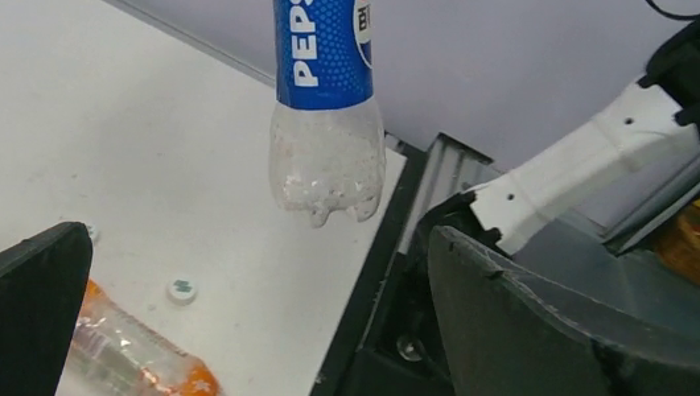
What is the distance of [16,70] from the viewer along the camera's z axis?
676mm

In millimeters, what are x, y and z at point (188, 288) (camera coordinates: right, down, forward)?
(-167, 93, 577)

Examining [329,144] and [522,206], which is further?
[522,206]

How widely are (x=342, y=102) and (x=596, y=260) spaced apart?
2.292 ft

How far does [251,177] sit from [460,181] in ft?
1.04

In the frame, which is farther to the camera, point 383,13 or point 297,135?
point 383,13

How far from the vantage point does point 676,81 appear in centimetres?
48.5

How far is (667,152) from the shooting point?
50.7 centimetres

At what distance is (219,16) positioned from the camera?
879 millimetres

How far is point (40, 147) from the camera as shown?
2.027 feet

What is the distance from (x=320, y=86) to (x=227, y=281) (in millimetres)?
386

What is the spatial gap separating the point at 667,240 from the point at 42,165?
2.787ft

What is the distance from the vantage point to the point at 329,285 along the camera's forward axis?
65.7 cm

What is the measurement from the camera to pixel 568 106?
0.81 metres

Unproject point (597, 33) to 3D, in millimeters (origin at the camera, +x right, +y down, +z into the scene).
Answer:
(304, -205, 741)

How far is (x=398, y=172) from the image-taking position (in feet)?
2.73

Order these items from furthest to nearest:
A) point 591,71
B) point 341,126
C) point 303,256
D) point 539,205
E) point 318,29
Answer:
1. point 591,71
2. point 303,256
3. point 539,205
4. point 341,126
5. point 318,29

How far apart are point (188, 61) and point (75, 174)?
0.28m

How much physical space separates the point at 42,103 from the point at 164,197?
0.663ft

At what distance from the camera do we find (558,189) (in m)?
0.53

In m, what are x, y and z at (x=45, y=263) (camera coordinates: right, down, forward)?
(-0.064, 0.014, 0.114)

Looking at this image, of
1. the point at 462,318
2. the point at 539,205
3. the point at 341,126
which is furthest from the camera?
the point at 539,205

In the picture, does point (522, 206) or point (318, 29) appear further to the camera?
point (522, 206)
